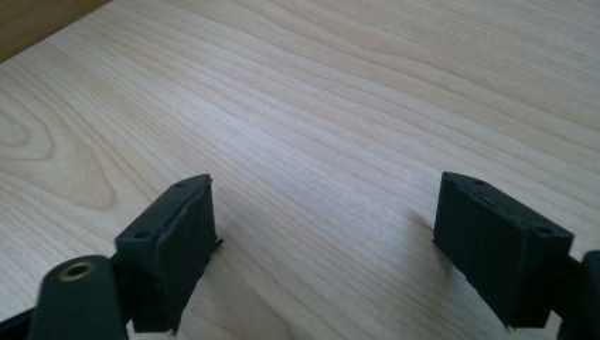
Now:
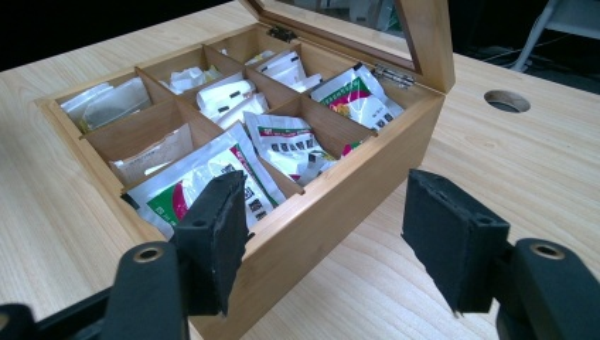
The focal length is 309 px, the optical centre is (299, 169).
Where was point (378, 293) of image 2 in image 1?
[190, 14]
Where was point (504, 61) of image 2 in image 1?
out of view
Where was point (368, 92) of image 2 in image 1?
out of view
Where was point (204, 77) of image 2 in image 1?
out of view
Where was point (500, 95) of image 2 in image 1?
out of view
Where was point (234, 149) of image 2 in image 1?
out of view
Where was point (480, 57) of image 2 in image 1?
out of view
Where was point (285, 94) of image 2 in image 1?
out of view
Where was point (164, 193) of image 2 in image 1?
out of view
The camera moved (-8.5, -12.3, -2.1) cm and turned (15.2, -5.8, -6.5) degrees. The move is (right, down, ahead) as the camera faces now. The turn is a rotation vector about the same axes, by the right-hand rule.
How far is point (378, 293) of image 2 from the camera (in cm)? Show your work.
Same point in image 1: (190, 14)
Lens distortion: small
With the camera's turn undone = (190, 14) rotated by (-15.2, 5.8, 6.5) degrees = (244, 101)
Shift in y = 101 − 293 = -192 px
Pixels from centre = 101 − 169 = -68 px
Depth = (focal length × move down − pixels from centre × move ahead) / shift = (309 × (-12.3) − (-68) × (-2.1)) / (-192) = (-3800.7 − 142.8) / (-192) = -3943.5 / (-192) = 20.5 cm
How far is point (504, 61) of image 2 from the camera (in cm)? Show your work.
Same point in image 1: out of view, so can't triangulate
Depth ≈ 178.9 cm
